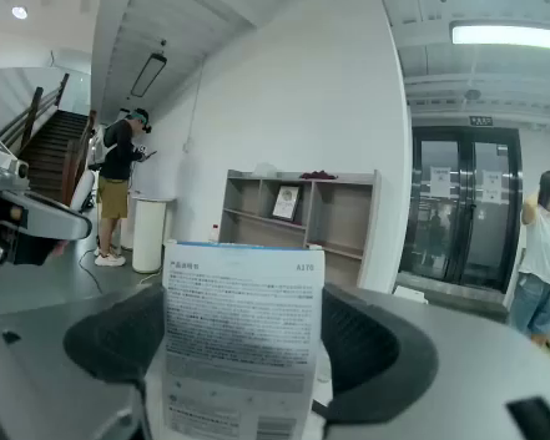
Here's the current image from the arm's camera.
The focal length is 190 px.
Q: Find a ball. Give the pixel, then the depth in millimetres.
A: not in this picture
Q: For this photo, is the surface at (91, 106) or the surface at (395, 170) closer to the camera?
A: the surface at (395, 170)
Q: Find the distance between the surface at (217, 74) and the camera. Give it in millimetres. A rough figure will do.
A: ~1514 mm
Q: Find a small box. Give the pixel, then the depth in millimetres.
A: (242, 329), 84 mm
